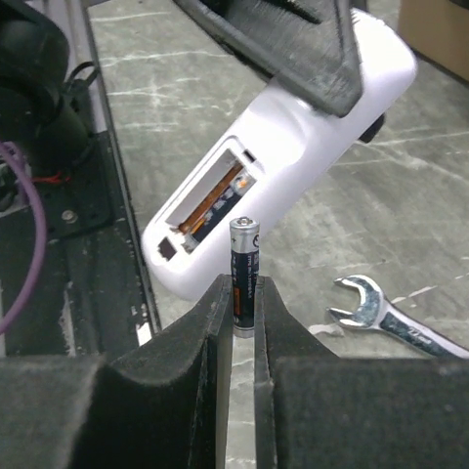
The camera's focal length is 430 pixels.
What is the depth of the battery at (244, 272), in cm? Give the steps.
True span ≈ 4.2 cm
Edges: (244, 217), (244, 337)
Apparent span = 337 − 217 = 120 px
Distance from the camera = focal length × true span ÷ apparent span = 430 × 4.2 ÷ 120 = 15.1 cm
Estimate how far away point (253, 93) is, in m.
0.453
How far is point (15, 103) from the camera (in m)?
0.321
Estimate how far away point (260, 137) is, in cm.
17.1
